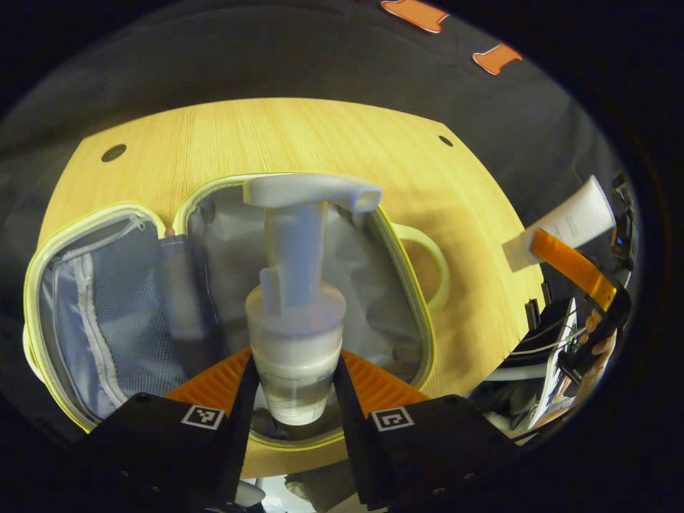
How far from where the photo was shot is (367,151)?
1.361 ft

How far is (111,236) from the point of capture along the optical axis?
160mm

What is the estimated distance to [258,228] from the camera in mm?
256

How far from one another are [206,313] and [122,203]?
176mm

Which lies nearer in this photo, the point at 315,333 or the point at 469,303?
the point at 315,333

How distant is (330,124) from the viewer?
42.0cm

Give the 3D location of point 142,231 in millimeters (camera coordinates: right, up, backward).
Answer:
(-209, 32, -173)

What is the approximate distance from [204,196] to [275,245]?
188mm

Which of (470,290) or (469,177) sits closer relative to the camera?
(470,290)

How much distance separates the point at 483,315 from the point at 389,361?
8.96 inches

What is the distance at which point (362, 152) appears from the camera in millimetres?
407

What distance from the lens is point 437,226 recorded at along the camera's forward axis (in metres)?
0.38

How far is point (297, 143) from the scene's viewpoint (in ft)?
1.19

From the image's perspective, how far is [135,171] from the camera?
23.4cm

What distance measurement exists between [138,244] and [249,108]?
0.41m

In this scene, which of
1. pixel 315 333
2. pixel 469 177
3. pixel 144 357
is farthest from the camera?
pixel 469 177

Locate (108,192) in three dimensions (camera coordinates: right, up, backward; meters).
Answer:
(-0.360, 0.125, -0.203)

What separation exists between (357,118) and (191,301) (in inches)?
21.80

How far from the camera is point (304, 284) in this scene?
89 mm

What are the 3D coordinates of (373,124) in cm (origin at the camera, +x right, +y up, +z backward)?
(9.6, 36.7, -47.5)

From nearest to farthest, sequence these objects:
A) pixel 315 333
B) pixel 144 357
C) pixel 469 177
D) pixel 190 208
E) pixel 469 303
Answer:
pixel 315 333 < pixel 144 357 < pixel 190 208 < pixel 469 303 < pixel 469 177

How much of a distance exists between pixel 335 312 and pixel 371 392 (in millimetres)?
52

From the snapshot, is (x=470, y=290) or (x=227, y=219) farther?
(x=470, y=290)
